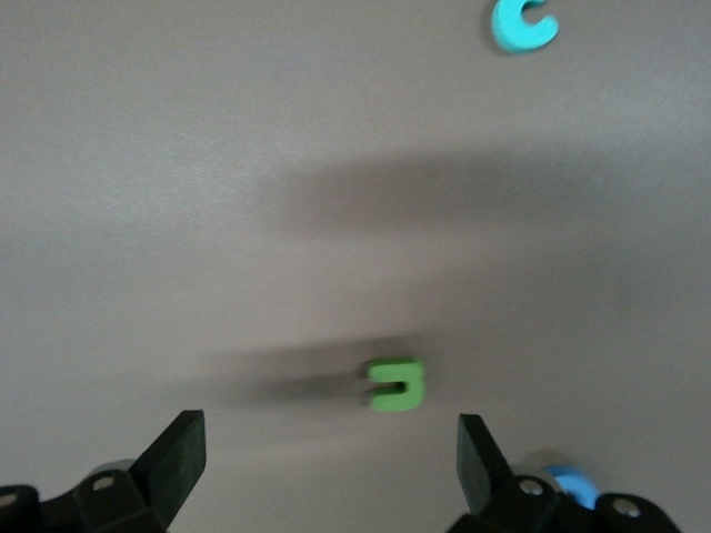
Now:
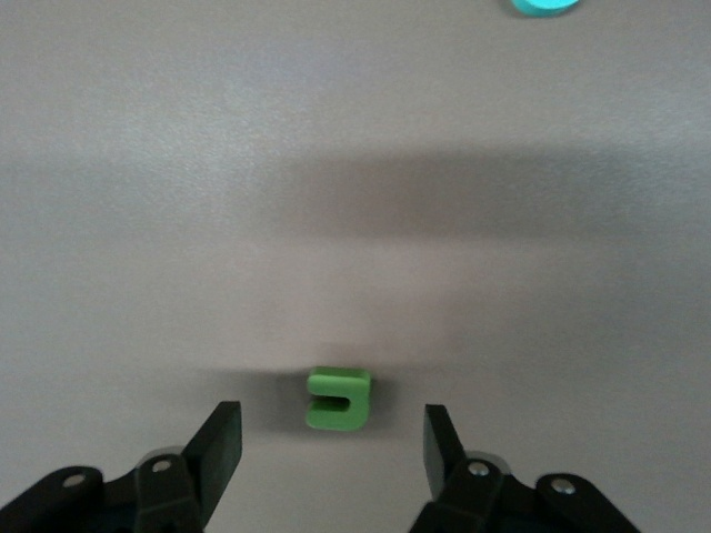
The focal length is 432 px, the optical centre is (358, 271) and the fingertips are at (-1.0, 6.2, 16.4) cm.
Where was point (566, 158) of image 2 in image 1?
[557, 159]
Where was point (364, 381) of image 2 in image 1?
[418, 365]
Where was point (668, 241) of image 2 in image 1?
[651, 218]
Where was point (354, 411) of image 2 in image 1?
[412, 392]
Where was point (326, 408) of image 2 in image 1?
[385, 393]
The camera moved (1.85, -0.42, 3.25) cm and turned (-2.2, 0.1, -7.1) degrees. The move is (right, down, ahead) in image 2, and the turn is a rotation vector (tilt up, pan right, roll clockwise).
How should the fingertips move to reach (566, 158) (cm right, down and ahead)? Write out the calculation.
Match in image 1: (557, 159)
Lens distortion: small
Corrected for the turn = (557, 159) rotated by (2.2, -0.1, 7.1) degrees = (571, 167)
Disparity in y = 167 - 158 = 9 px, too small to triangulate
Depth by eye ~ 15.2 cm
Right of the camera = (x - centre x) * depth / focal length = (566 - 358) * 15.2 / 432 = 7.3 cm
Down from the camera = (y - centre y) * depth / focal length = (158 - 271) * 15.2 / 432 = -4.0 cm
From the fingertips = (right, down, depth) - fingertips = (7.3, -4.0, 15.2) - (-1.0, 6.2, 16.4) = (8.3, -10.2, -1.2) cm
Between the fingers? no
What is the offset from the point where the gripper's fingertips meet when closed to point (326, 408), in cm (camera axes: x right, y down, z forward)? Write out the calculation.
Match in image 1: (385, 393)
Lens distortion: small
Corrected for the turn = (385, 393) rotated by (2.2, -0.1, 7.1) degrees = (370, 378)
Disparity in x = 370 - 326 = 44 px
Pixels from centre = 370 - 358 = 12 px
Depth = (focal length * move right - pixels from centre * move ahead) / disparity = (432 * 1.85 - 12 * 3.25) / 44 = (799.2 - 39) / 44 = 760.2 / 44 = 17.3 cm
Right of the camera = (x - centre x) * depth / focal length = (326 - 358) * 17.3 / 432 = -1.3 cm
Down from the camera = (y - centre y) * depth / focal length = (408 - 271) * 17.3 / 432 = 5.5 cm
From the fingertips = (right, down, depth) - fingertips = (-1.3, 5.5, 17.3) - (-1.0, 6.2, 16.4) = (-0.3, -0.7, 0.9) cm
Between the fingers? maybe
